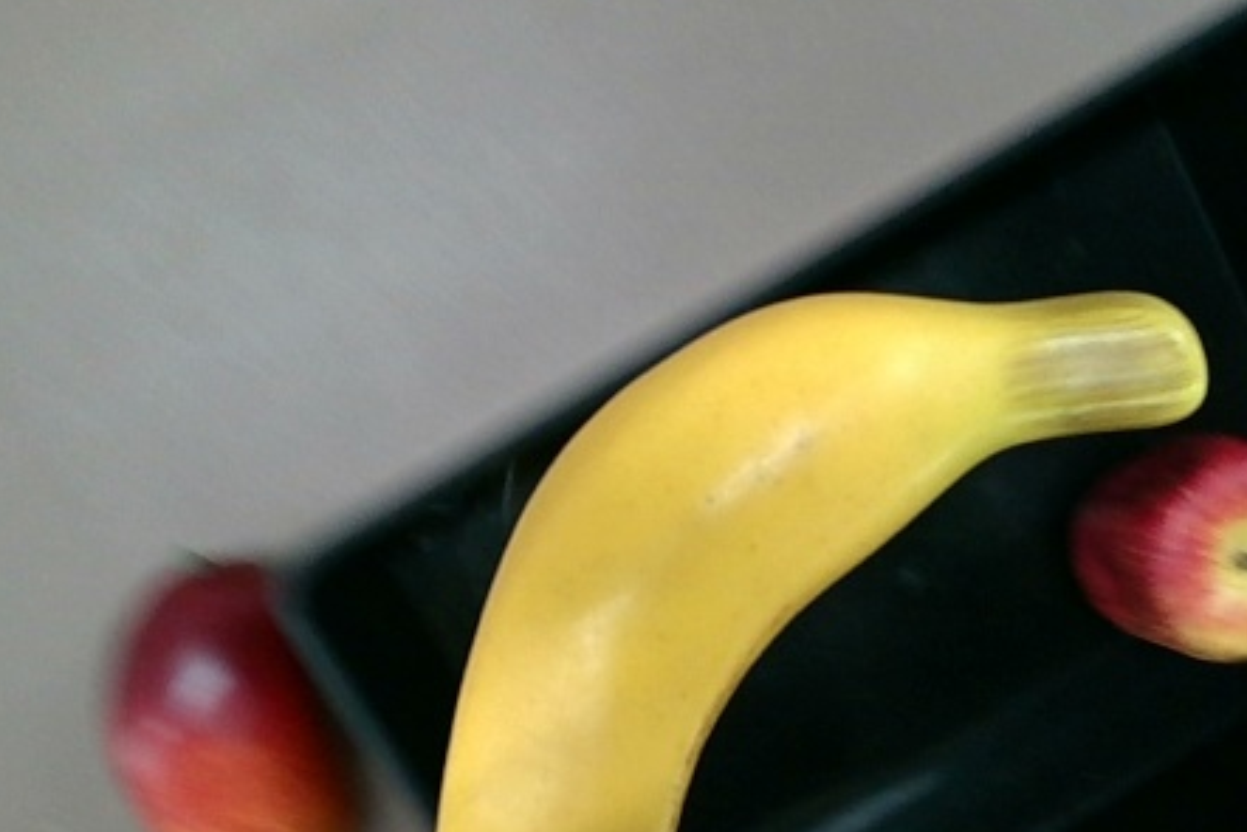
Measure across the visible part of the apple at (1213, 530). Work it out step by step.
True size ≈ 6.9 cm
Opposite edges: (1174, 649), (1243, 441)
Apparent size = √((1243 - 1174)² + (649 - 441)²) = 219 px
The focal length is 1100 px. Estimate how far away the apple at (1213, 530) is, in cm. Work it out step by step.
Depth = focal length · true size / apparent size = 1100 · 6.9 / 219 = 34.7 cm
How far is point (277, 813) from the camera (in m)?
0.31
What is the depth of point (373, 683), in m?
0.31
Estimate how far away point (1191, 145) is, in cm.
36.9
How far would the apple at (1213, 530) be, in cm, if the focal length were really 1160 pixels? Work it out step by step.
Depth = focal length · true size / apparent size = 1160 · 6.9 / 219 = 36.5 cm
